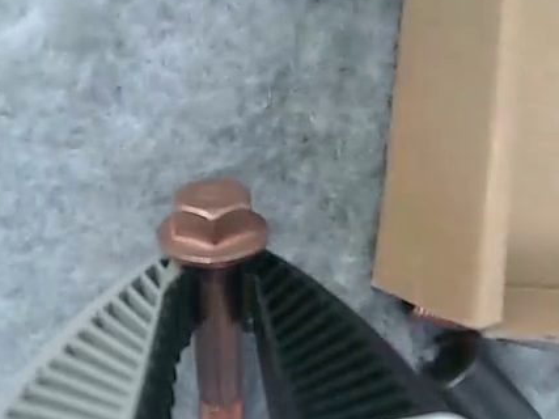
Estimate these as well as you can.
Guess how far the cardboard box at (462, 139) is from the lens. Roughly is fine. I'd estimate 12 centimeters.
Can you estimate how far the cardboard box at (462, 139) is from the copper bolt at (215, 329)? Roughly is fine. approx 6 centimeters
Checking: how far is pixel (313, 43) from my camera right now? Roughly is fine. The camera is 15 centimeters from pixel (313, 43).
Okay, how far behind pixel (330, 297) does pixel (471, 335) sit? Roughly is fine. Roughly 5 centimeters.
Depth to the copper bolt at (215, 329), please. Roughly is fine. Depth: 12 centimeters.
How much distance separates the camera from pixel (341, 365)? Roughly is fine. 9 centimeters.
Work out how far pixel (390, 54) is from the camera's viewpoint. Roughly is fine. Maybe 15 centimeters.
